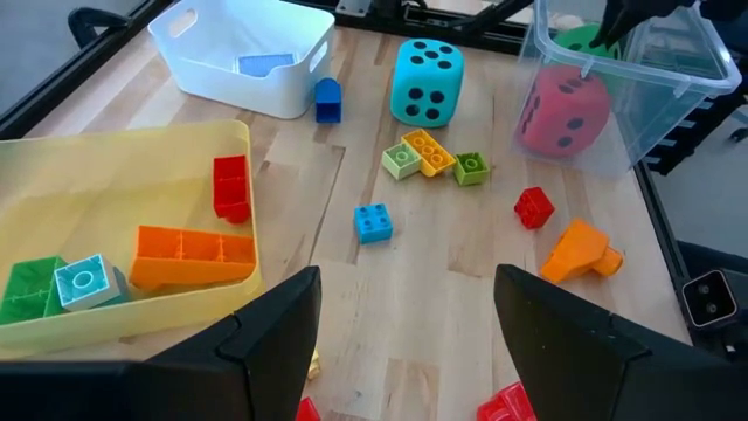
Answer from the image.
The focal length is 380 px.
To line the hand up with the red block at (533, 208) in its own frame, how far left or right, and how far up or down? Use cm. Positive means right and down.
(15.2, 7.4)
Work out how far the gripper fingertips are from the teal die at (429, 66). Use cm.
38.5
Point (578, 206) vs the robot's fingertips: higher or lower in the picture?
higher
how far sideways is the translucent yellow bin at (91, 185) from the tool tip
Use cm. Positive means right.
-31.1
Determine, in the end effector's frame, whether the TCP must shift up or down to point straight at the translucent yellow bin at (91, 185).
down
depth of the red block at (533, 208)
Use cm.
39.3
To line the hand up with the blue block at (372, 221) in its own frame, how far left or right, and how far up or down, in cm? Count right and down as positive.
(-1.6, 7.9)
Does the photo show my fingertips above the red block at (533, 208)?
no
